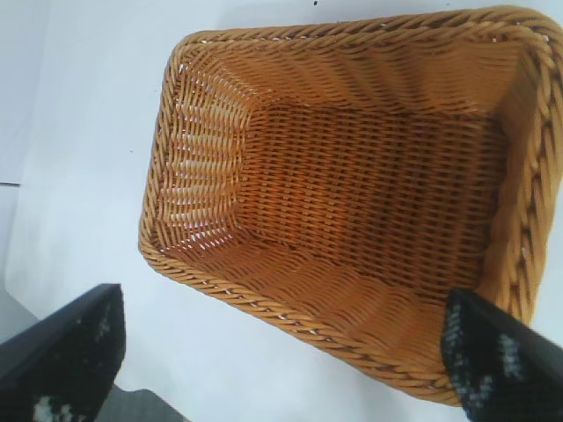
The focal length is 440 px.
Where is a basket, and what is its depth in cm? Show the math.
Pixel: (352, 31)
Edge pixels: (350, 22), (350, 365)
Size in the image = 365 − 22 = 343 px
True size ≈ 18.6 cm
Depth = focal length × true size / size in the image = 440 × 18.6 / 343 = 23.9 cm
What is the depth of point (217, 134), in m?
0.384
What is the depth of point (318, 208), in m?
0.348
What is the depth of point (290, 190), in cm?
36.7
